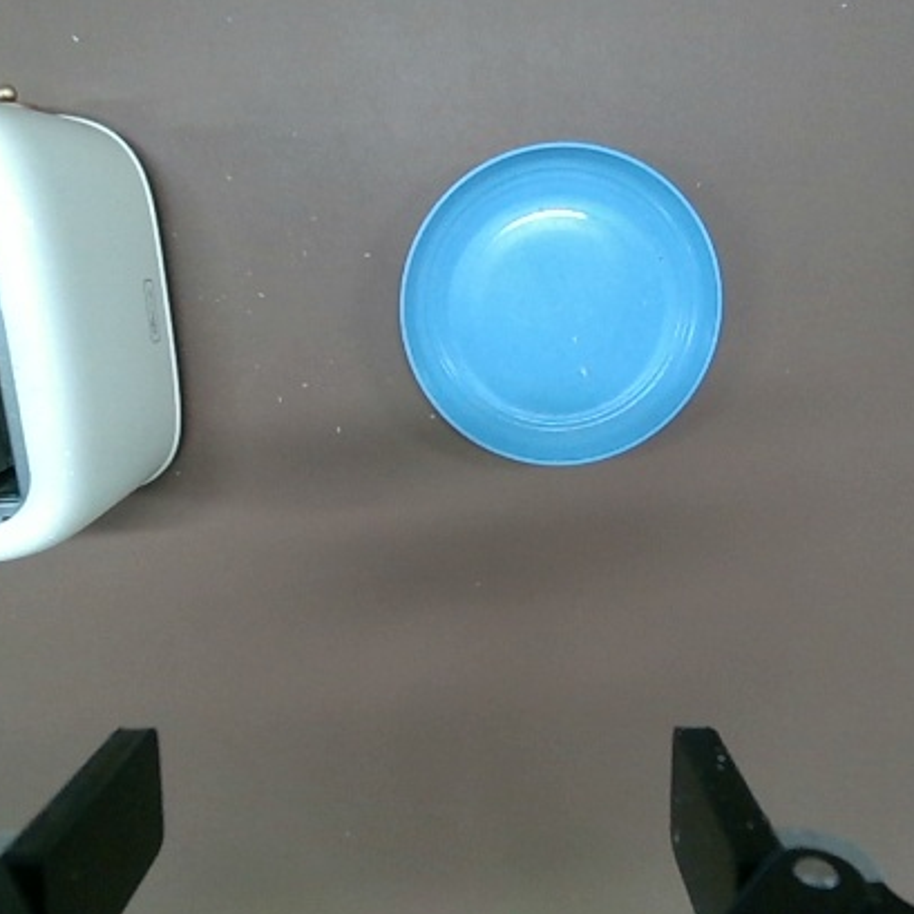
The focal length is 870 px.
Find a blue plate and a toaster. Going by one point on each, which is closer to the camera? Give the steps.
Blue plate: at (564, 273), depth ≈ 54.4 cm
Toaster: at (7, 220), depth ≈ 38.5 cm
Compare the depths: 38.5 < 54.4
Closer: toaster
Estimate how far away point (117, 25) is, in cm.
51.5
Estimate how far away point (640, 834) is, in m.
0.642
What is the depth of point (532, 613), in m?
0.601
